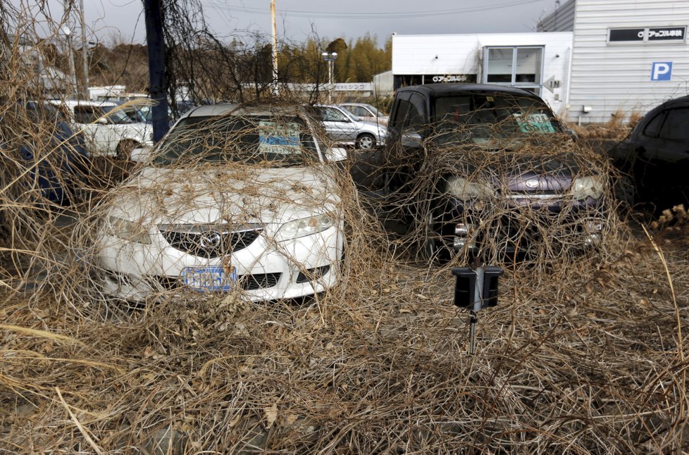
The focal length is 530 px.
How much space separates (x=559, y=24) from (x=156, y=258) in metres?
27.3

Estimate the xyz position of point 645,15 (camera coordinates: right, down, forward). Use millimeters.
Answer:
(12465, -8762, 21969)

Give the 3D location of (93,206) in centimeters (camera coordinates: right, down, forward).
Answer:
(-226, -19, 479)

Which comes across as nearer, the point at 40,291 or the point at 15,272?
the point at 40,291

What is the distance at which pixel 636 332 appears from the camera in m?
3.82

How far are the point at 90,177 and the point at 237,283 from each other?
2.01 m

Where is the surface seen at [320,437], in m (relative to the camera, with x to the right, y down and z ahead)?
(-0.13, 1.09, 2.76)

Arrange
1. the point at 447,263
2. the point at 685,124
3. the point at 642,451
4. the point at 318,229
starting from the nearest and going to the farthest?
the point at 642,451
the point at 318,229
the point at 447,263
the point at 685,124

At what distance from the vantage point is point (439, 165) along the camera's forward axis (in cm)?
513

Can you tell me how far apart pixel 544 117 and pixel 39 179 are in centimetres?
538

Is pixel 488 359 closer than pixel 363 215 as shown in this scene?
Yes

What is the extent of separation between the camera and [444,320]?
158 inches

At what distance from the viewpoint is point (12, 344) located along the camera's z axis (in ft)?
12.1

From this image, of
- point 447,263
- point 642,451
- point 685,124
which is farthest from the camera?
point 685,124

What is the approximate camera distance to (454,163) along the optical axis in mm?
5062

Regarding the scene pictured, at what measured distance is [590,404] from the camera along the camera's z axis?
9.32 ft

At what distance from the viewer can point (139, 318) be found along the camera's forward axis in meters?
4.08

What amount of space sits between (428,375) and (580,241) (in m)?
2.48

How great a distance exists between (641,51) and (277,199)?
23.7 metres

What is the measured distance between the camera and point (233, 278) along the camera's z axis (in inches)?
150

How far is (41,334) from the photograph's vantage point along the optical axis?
9.73 feet

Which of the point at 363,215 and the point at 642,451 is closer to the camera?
the point at 642,451

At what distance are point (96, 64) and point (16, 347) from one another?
3.47 meters
